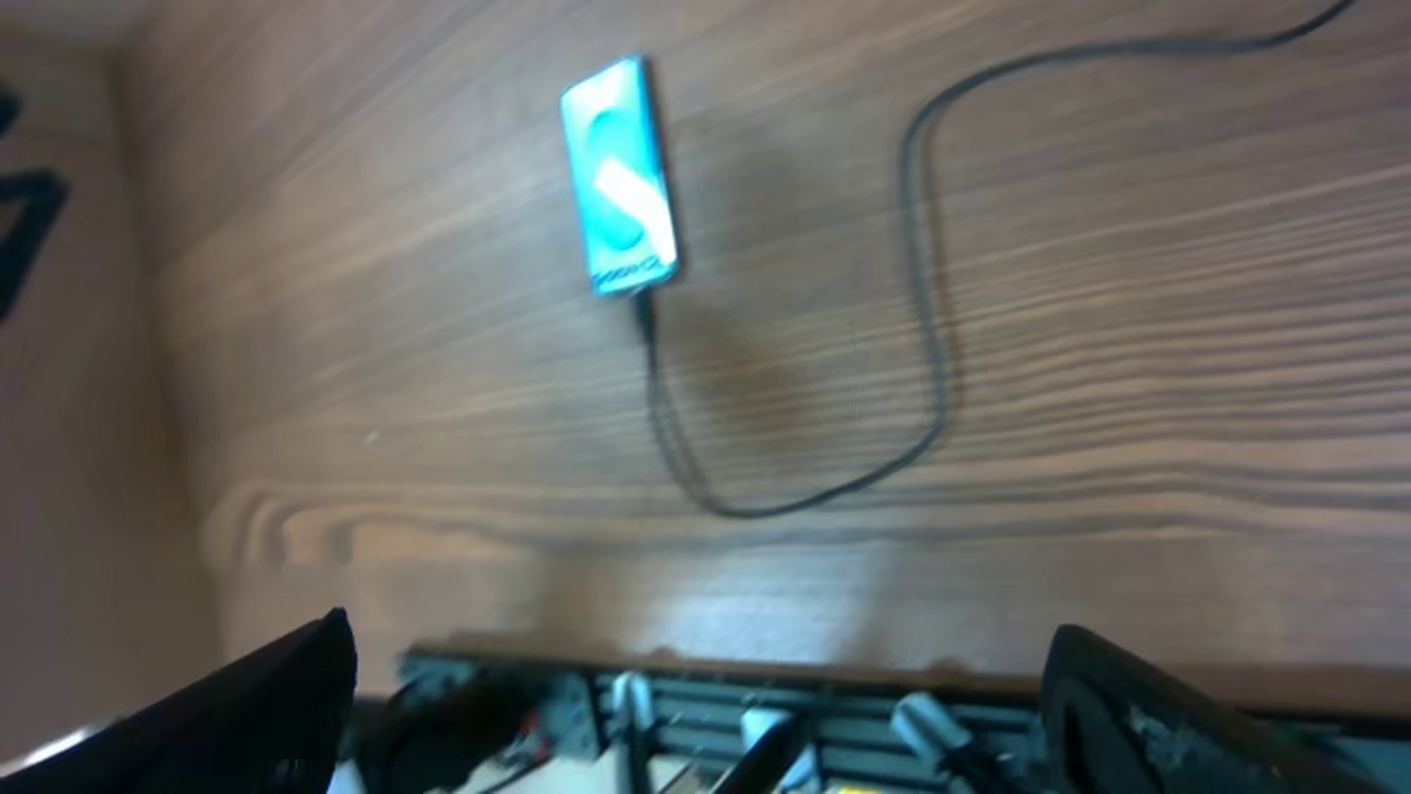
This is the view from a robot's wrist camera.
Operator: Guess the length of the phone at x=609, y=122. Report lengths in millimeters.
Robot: In real life, the phone at x=609, y=122 is about 146 mm long.
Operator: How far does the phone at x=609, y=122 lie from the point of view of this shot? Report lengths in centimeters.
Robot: The distance between the lens and the phone at x=609, y=122 is 47.3 cm.
